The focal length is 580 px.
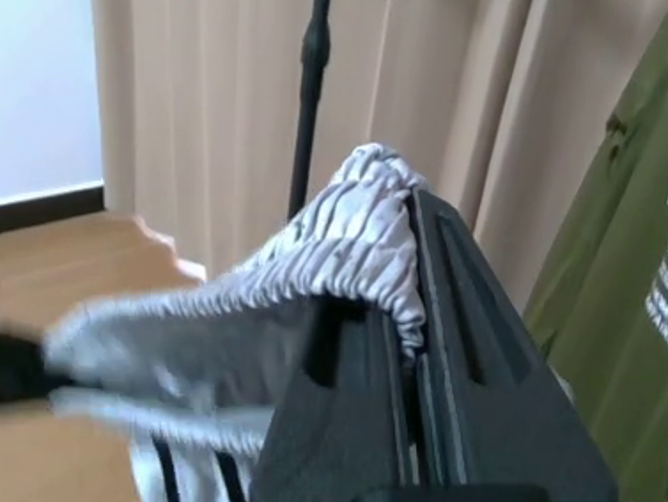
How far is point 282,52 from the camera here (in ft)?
3.170

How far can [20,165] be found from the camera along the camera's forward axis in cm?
171.0

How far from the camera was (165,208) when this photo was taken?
4.645ft

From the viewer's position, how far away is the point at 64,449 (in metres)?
1.096

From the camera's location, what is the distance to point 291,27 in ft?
3.080

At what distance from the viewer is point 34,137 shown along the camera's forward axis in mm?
1690

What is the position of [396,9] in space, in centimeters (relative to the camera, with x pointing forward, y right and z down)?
(75.3, 8.3, -32.2)

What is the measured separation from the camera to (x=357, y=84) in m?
0.903

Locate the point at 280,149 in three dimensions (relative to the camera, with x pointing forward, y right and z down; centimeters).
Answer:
(107.3, -9.8, -18.9)

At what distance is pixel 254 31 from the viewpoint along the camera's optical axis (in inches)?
38.09

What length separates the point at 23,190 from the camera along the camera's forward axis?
1.750 metres

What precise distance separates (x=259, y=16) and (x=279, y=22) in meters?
0.039

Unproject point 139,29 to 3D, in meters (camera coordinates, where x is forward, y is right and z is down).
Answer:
(1.205, -0.410, -0.468)
